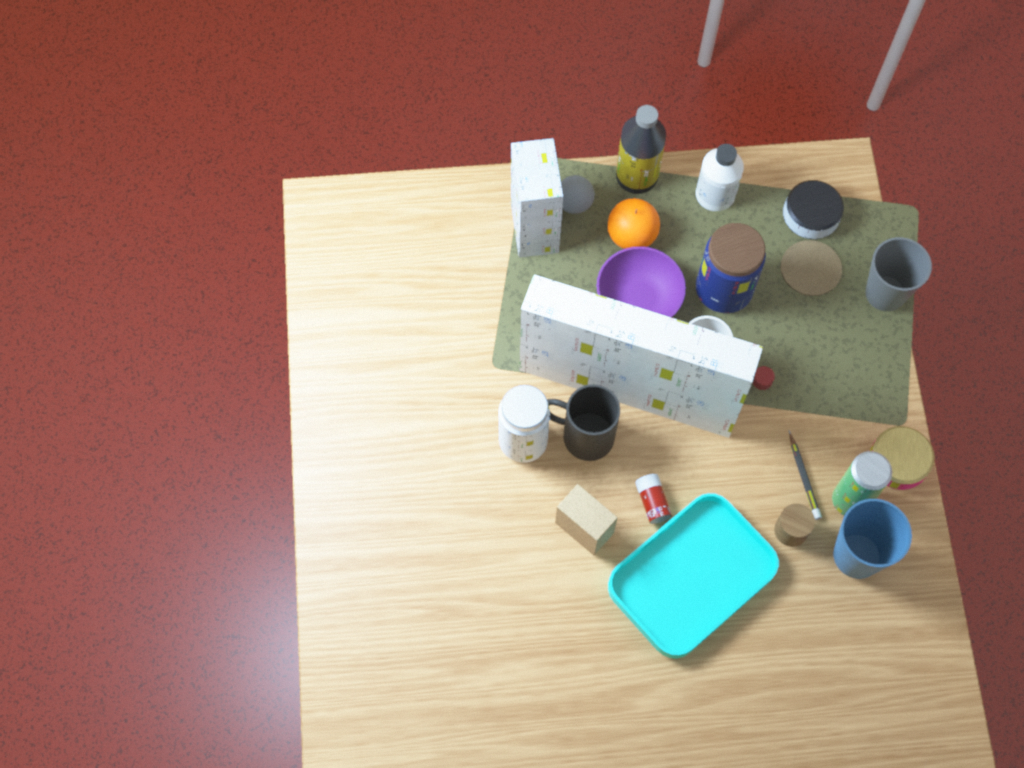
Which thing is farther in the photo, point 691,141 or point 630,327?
point 691,141

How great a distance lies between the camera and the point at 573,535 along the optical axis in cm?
205.2

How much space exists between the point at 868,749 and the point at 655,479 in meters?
0.449

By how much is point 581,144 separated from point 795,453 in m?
1.311

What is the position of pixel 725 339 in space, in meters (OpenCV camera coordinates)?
(0.276, -0.057, 1.944)

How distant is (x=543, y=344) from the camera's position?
6.696 feet

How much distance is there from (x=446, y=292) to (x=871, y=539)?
69.7 cm

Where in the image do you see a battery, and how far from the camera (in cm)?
(653, 499), 205.3 cm

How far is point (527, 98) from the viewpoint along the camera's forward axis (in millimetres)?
3278

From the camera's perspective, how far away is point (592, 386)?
2033 millimetres

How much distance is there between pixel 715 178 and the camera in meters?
2.176

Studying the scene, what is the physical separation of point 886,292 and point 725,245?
0.245 m

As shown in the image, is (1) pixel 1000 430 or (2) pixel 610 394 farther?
(1) pixel 1000 430

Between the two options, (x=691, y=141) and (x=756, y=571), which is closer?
(x=756, y=571)

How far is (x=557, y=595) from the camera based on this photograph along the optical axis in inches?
80.13

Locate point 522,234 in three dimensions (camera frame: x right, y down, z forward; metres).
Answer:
(0.015, -0.214, 2.156)

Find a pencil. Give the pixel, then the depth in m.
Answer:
(804, 478), 2.089 m

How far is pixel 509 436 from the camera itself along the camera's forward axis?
6.623 feet

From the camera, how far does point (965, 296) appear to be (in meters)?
3.108
